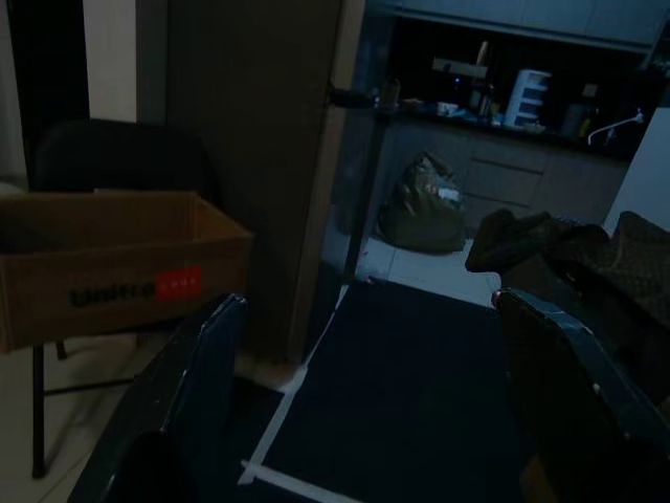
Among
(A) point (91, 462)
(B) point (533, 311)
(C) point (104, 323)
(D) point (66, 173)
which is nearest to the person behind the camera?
(A) point (91, 462)

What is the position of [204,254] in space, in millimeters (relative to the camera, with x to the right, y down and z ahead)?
(-278, 12, 865)

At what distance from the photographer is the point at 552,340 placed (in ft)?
0.274

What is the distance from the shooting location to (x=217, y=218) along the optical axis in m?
1.024

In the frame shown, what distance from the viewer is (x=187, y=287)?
2.876ft

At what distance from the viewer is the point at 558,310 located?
0.089 metres

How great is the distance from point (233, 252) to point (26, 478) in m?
0.655

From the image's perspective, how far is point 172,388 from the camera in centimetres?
7.1

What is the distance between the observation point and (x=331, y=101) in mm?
1066

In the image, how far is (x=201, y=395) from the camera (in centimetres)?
7.8

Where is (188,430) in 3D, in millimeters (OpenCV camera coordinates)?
(-26, 31, 71)

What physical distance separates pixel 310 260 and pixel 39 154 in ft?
2.290

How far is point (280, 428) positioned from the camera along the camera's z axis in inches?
44.73

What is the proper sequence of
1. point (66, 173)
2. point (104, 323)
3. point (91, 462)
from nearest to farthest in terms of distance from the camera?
point (91, 462), point (104, 323), point (66, 173)

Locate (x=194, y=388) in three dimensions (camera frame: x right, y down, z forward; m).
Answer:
(-0.026, 0.025, 0.075)

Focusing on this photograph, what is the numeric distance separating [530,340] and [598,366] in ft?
0.059

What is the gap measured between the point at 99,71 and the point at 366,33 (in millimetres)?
678

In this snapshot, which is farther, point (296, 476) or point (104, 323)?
point (296, 476)

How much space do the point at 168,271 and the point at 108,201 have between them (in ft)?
0.959

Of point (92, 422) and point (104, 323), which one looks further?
point (92, 422)

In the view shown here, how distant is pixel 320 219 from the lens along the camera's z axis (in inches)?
46.02

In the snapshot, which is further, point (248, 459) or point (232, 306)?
point (248, 459)

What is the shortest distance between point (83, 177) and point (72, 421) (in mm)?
600
